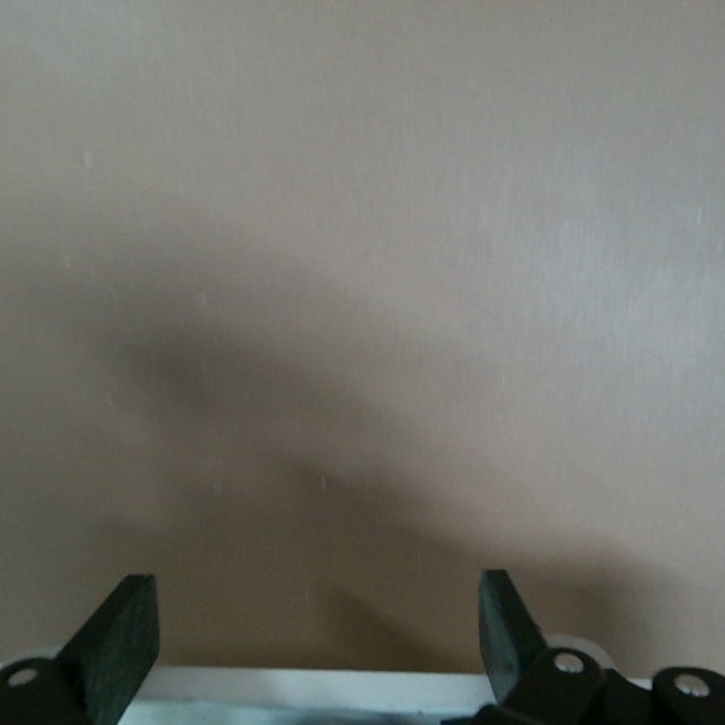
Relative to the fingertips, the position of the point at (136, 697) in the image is lower.
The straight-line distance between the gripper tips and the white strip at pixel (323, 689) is 3 centimetres.
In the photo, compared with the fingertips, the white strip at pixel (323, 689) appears lower.
